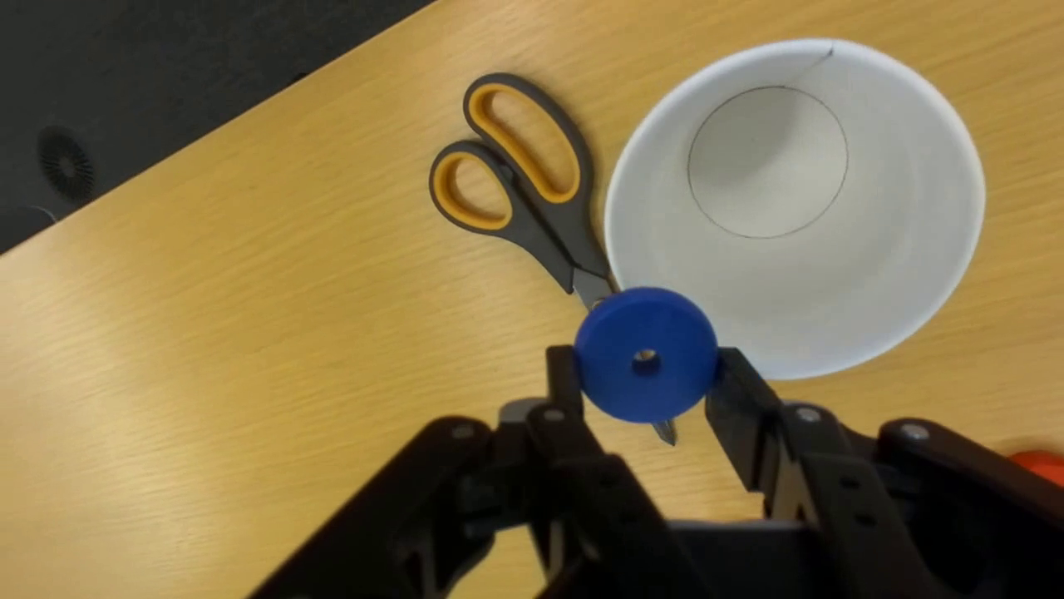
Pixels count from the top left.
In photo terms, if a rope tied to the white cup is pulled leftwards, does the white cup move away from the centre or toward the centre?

toward the centre

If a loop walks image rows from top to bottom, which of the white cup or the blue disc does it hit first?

the white cup

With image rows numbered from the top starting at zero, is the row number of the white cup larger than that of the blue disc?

no

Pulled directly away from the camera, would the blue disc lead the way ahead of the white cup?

no

